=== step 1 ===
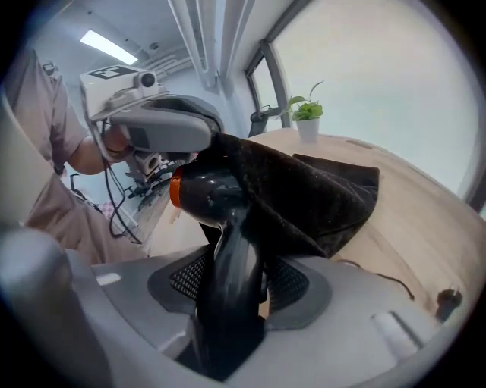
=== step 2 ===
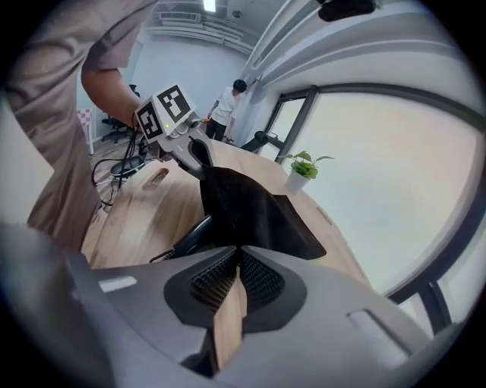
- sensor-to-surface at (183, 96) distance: 145 millimetres.
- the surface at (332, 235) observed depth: 362 millimetres.
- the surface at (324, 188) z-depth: 855 millimetres.
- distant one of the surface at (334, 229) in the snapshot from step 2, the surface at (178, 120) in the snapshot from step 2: The surface at (334, 229) in the snapshot from step 2.
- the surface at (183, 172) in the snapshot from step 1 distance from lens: 108 millimetres.
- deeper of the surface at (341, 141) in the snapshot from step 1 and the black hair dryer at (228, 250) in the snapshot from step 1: The surface at (341, 141) in the snapshot from step 1.
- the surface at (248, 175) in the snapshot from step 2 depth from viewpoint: 519 millimetres.
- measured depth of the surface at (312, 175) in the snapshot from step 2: 493 millimetres.
